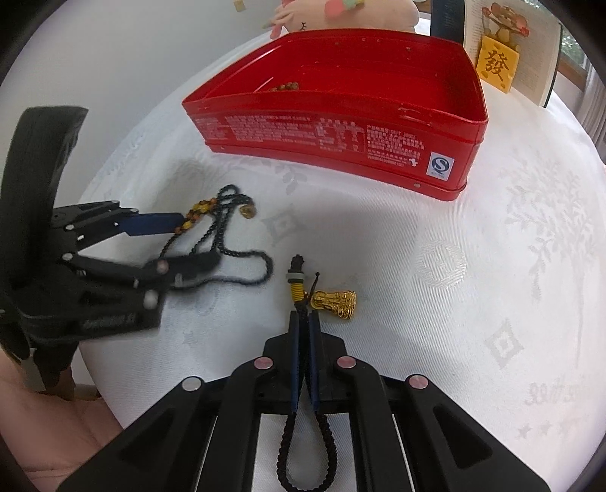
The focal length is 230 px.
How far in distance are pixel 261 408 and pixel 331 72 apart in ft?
1.21

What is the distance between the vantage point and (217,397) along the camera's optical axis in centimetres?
6.5

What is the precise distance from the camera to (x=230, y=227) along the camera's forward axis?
16.7 cm

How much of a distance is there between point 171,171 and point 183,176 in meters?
0.03

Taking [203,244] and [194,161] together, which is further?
[194,161]

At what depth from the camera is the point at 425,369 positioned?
0.10m

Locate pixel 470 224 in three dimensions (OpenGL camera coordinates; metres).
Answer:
(0.112, 0.022, -0.125)

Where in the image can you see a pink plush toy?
[340,15]

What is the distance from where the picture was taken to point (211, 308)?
0.469 ft

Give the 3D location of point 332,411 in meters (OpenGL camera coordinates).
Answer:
(0.010, -0.053, -0.067)

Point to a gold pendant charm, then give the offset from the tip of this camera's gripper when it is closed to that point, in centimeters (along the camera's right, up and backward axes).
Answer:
(338, 303), offset (1.8, 1.1, 0.6)

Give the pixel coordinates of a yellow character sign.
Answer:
[497,67]

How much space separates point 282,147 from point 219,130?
6.7 cm

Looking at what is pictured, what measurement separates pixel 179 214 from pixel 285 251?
0.10 metres

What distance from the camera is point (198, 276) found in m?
0.15

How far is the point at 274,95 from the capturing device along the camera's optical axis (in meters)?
0.12

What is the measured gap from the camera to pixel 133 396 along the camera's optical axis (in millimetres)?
125

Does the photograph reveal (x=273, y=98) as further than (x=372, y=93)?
No

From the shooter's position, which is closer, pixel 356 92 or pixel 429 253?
pixel 429 253

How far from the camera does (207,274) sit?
0.15m
